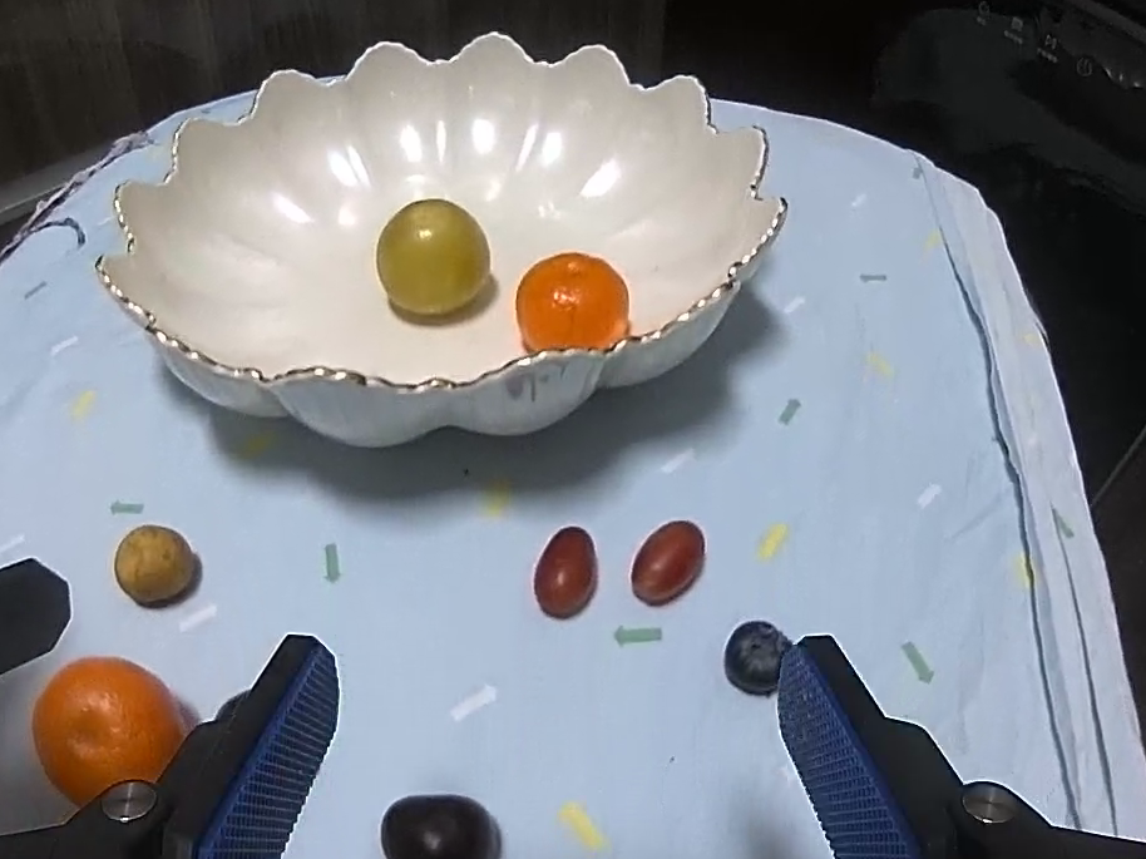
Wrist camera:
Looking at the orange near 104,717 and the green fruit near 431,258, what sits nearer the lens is the orange.
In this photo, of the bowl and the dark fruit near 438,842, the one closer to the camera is the dark fruit.
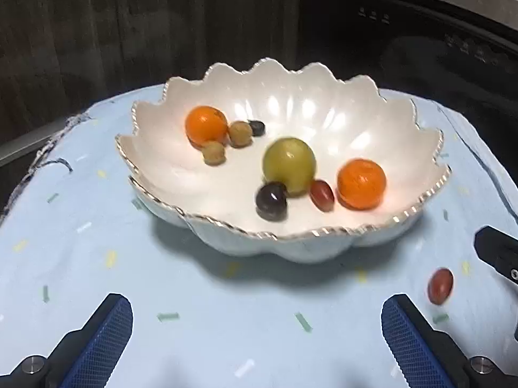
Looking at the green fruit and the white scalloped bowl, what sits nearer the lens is the green fruit.
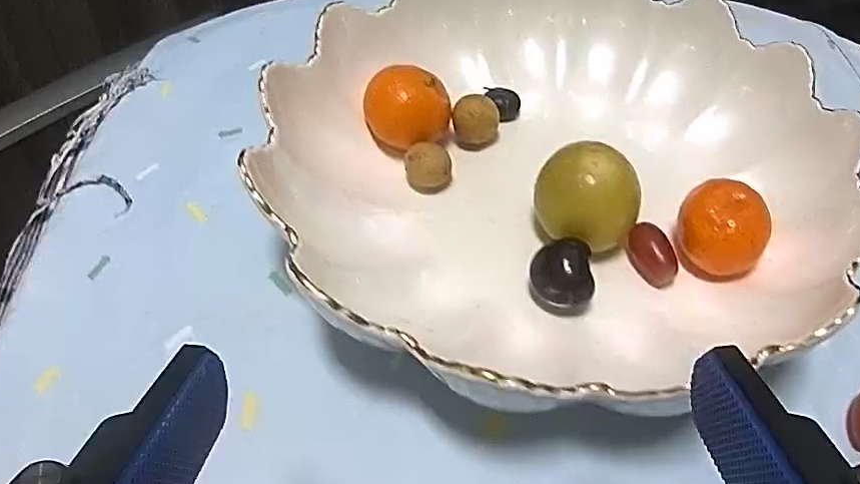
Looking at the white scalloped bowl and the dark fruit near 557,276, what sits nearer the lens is the dark fruit.
